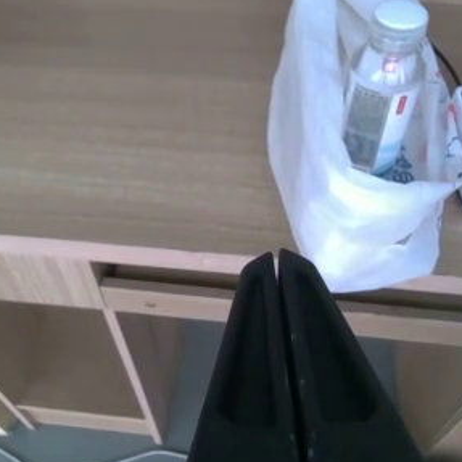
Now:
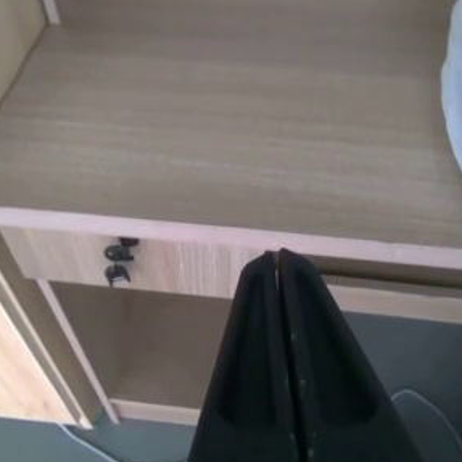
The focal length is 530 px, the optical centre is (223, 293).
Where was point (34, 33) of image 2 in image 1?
out of view
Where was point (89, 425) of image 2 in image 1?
[2, 431]
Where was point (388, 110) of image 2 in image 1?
[224, 116]
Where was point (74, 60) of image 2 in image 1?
out of view
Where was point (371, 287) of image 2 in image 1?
[203, 294]
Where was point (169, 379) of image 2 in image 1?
[78, 384]
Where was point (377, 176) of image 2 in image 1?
[193, 183]
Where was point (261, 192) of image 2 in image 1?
[70, 202]
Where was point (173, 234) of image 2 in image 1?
out of view
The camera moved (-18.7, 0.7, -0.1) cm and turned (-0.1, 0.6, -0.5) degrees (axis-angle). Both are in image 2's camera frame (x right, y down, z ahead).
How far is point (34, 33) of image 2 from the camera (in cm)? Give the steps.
Same point in image 1: out of view, so can't triangulate
Depth ≈ 64.2 cm
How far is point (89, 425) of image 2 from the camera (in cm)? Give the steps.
Same point in image 1: (2, 431)
Lens distortion: small
With the camera's turn undone = (2, 431) rotated by (0.1, -0.6, 0.5) degrees = (-6, 429)
Shift in x = -6 - 89 = -95 px
Pixels from centre = -6 - 223 = -229 px
Depth = (focal length × move right - pixels from centre × move ahead) / shift = (530 × (-18.7) - (-229) × (-0.1)) / (-95) = (-9911 - 22.9) / (-95) = -9933.9 / (-95) = 104.6 cm
